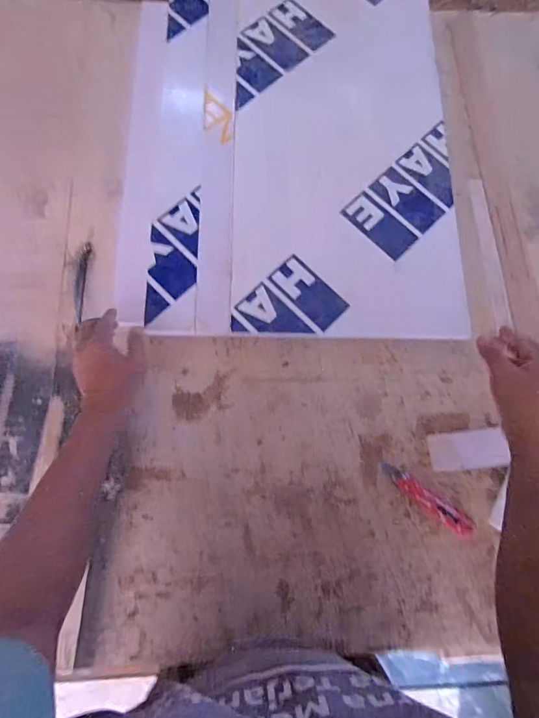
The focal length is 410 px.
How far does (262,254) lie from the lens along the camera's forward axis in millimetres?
695

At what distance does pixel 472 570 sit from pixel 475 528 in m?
0.063

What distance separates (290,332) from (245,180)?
296mm

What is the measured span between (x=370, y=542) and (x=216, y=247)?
0.538m

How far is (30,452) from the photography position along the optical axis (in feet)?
2.096

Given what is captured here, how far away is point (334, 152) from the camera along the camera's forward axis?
2.470 feet

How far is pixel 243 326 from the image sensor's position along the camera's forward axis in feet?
2.175

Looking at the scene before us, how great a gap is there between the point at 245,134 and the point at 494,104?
50.6 centimetres

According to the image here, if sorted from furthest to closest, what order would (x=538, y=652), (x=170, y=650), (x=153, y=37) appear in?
(x=153, y=37) > (x=170, y=650) > (x=538, y=652)

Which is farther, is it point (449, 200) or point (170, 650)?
point (449, 200)

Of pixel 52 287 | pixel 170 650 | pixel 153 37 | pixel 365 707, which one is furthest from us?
pixel 153 37

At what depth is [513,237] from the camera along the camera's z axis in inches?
30.03

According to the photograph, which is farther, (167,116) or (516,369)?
(167,116)

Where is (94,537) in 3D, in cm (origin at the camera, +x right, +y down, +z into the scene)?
(-25.7, 26.3, 59.9)

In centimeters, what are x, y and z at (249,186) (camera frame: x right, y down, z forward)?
(-3.5, -30.8, 72.9)

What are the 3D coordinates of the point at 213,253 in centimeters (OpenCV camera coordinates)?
(-9.6, -18.0, 69.3)

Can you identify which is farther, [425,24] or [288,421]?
[425,24]

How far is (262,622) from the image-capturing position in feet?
1.927

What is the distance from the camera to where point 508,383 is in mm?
461

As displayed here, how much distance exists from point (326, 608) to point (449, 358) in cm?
44.0

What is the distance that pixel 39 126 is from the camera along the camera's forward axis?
0.823 meters

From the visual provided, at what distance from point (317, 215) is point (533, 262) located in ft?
1.348

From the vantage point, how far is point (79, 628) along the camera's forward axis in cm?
56.8
